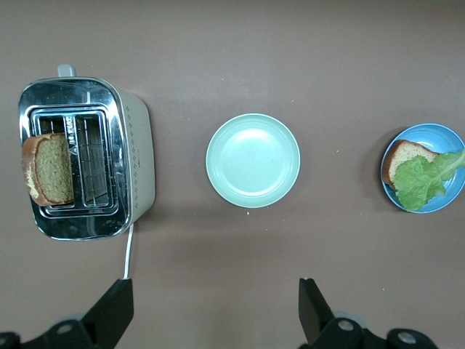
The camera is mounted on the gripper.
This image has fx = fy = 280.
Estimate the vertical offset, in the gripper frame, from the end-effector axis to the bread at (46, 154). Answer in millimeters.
up: 74

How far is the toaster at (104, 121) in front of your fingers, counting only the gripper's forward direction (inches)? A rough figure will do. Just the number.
10

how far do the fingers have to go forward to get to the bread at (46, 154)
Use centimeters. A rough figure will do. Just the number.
24

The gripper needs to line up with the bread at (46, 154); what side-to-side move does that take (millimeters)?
left: 257

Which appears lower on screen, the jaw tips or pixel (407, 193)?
the jaw tips

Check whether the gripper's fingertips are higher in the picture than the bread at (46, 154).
no

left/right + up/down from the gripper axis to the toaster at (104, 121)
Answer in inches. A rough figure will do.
left: 7, up: 5

